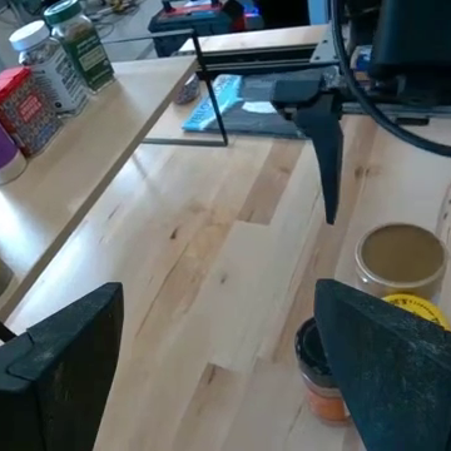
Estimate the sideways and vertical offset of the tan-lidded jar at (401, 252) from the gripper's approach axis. 0.150 meters right, then 0.059 meters down.
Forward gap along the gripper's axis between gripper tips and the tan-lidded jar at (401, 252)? 0.170 meters.
